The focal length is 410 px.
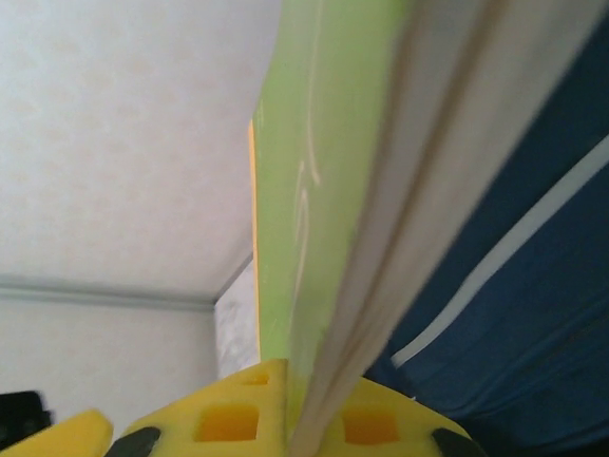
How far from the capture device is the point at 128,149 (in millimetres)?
514

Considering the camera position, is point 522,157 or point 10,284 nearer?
point 522,157

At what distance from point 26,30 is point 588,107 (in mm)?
459

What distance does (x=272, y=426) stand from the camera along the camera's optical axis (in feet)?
0.213

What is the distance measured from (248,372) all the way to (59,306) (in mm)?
814

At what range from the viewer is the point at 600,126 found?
0.224m

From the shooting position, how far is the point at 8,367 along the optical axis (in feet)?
2.240

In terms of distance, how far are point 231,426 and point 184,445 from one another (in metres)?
0.014

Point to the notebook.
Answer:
[327, 179]

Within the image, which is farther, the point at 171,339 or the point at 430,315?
the point at 171,339

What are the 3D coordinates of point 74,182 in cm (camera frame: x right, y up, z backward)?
(-31.0, 6.3, -54.6)

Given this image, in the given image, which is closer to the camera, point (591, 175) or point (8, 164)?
point (591, 175)

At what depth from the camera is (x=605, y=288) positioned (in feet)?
0.647

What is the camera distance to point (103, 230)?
64.3 cm

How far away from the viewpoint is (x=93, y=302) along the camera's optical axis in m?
0.789

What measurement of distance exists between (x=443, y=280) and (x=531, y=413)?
8.8 cm

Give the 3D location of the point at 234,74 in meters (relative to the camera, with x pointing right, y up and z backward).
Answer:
(-0.077, 0.171, -0.451)

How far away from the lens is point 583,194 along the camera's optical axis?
22.0 cm
